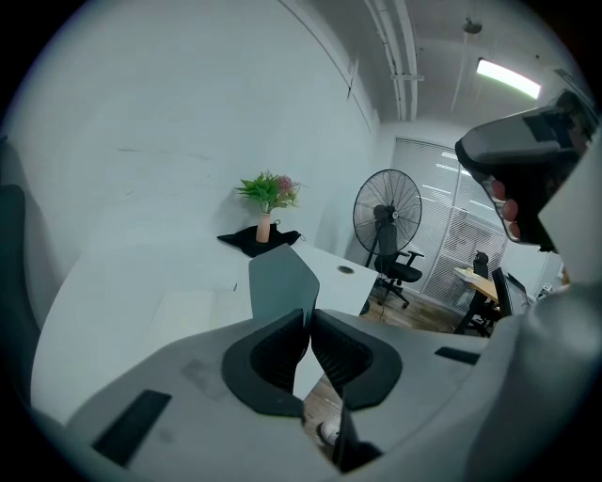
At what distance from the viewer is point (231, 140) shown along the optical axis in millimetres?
454

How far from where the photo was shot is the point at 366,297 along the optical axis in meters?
0.35

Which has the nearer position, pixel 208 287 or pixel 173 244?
pixel 208 287

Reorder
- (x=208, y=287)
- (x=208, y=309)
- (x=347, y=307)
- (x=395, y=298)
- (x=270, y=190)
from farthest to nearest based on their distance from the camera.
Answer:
(x=395, y=298) → (x=270, y=190) → (x=347, y=307) → (x=208, y=287) → (x=208, y=309)

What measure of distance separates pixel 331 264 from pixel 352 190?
133.3cm

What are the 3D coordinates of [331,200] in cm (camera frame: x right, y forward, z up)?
(25.1, 123.8, 36.0)

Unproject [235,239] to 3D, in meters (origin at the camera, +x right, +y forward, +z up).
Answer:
(-0.257, 0.506, 0.001)

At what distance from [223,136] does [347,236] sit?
1.81m

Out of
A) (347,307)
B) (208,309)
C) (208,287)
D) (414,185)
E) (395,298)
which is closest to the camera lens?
(208,309)

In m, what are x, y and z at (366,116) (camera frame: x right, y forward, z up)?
(0.774, 1.336, 1.529)

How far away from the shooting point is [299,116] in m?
0.65

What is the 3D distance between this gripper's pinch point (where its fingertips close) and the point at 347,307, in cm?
23.6

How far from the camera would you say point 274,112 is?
1.754ft

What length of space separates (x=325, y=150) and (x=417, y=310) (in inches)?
80.39

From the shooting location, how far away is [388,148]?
1824 mm

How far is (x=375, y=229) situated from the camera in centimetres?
118.3

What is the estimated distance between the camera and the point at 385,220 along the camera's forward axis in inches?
44.64

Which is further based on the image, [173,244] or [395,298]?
[395,298]

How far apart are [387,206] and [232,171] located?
3.851 feet

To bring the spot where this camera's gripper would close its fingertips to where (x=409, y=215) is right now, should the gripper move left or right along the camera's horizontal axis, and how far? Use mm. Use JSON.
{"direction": "right", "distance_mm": 882}

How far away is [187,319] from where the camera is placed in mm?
177

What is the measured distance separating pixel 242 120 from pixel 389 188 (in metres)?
1.18

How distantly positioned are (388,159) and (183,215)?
2.57m

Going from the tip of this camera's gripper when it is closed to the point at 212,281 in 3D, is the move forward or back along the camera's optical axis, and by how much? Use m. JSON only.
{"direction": "forward", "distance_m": 0.180}

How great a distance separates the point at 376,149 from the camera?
1.94m

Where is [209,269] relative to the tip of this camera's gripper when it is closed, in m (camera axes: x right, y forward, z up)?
(-0.256, 0.219, -0.025)
